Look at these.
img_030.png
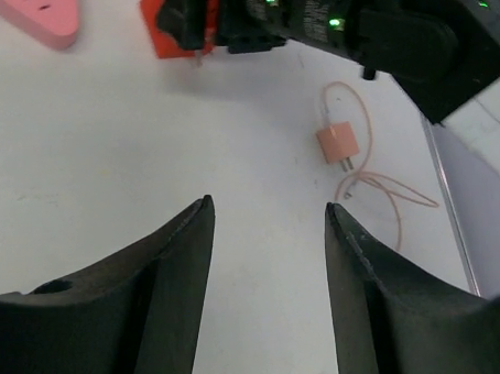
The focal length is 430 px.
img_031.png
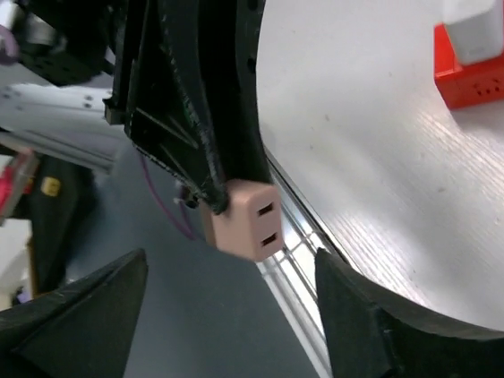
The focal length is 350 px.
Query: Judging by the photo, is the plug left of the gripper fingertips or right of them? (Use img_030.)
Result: right
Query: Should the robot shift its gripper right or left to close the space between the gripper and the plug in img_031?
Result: right
